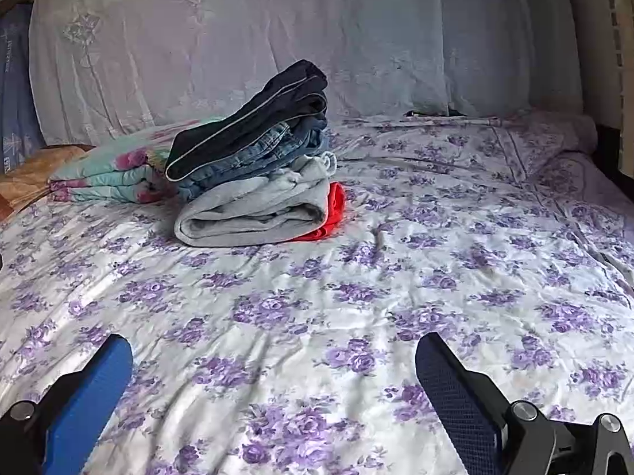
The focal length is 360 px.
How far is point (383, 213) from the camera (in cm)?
57.9
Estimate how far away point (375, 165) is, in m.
0.79
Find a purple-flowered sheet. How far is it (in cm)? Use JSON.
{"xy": [273, 440], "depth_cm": 21.3}
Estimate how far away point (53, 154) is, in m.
1.00
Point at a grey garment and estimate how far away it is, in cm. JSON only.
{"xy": [283, 205], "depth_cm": 48.4}
